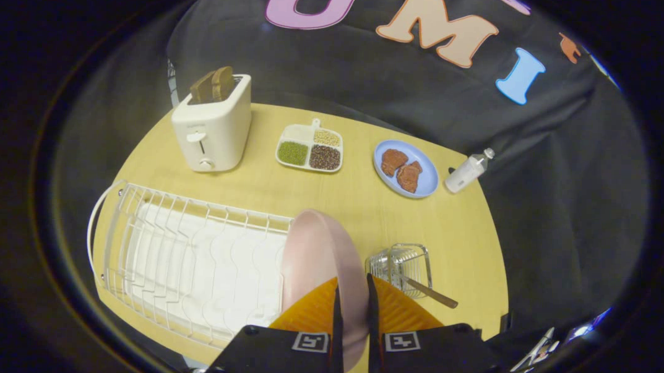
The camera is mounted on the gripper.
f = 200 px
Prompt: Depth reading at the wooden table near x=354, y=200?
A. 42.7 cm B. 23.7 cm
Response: A

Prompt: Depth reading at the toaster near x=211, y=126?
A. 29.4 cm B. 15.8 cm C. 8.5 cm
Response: A

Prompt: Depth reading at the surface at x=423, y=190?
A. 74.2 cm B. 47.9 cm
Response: B

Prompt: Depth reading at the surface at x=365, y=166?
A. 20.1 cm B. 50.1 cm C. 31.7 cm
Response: B

